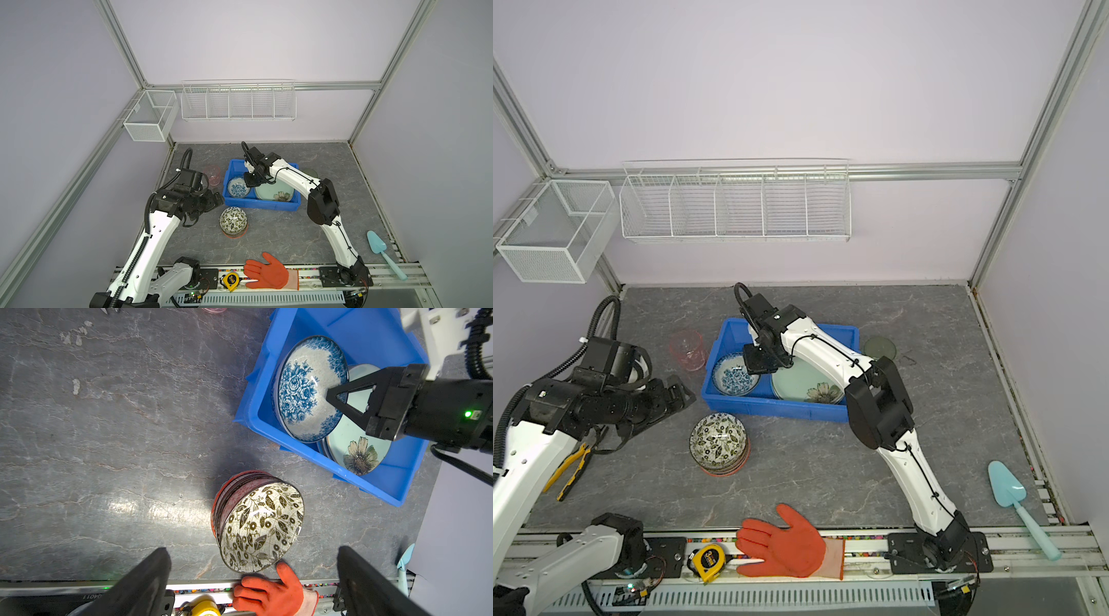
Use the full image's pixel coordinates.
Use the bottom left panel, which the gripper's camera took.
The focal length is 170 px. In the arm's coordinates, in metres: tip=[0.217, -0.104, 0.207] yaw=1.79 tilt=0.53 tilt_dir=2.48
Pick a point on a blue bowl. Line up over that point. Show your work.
Blue bowl: pixel (307, 387)
Going straight down, the gripper lands at: (195, 477)
Error right in the image ≈ 0.154 m
Error up in the image ≈ 0.126 m
Image right, in the arm's axes = (cos(yaw), sin(yaw)) = (cos(1.79), sin(1.79)) = (-0.217, 0.976)
Image up, in the arm's axes = (-sin(yaw), cos(yaw)) = (-0.976, -0.217)
Move = error right · image right + error up · image up = 0.154 · (-0.217, 0.976) + 0.126 · (-0.976, -0.217) = (-0.156, 0.123) m
Target = tip + move = (0.217, -0.104) + (-0.156, 0.123) = (0.061, 0.019) m
Length of the move = √((-0.156)² + 0.123²) = 0.199 m
Lined up before moving (within 0.02 m)? 0.199 ≥ 0.02, so no
